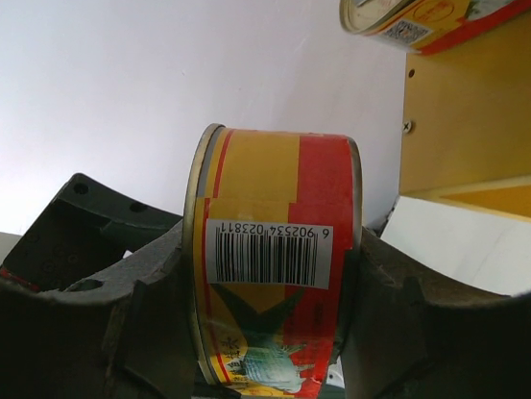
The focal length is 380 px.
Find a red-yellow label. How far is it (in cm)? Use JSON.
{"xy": [272, 265], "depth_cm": 9.2}
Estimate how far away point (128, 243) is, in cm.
20.4
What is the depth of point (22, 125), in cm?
59.1
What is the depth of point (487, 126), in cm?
15.7
